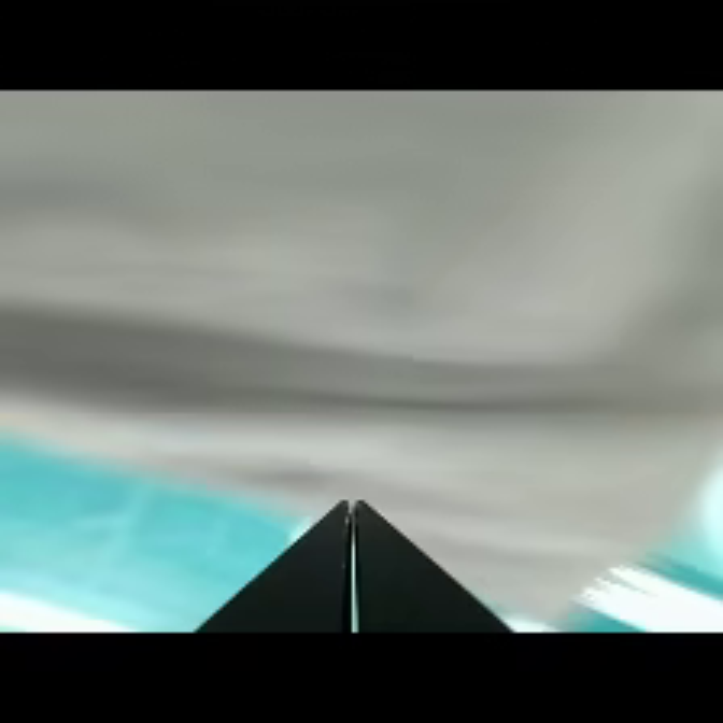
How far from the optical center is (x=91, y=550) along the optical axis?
0.430 metres

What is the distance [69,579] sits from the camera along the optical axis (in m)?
0.442

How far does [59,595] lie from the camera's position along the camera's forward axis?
44.9 centimetres

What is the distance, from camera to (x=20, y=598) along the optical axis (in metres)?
0.449

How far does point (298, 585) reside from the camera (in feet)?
0.471

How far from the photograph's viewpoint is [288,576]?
149 millimetres

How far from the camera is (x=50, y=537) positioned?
423 millimetres

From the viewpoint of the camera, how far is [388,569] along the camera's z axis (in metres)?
0.150

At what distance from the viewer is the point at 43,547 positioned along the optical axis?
0.427 m
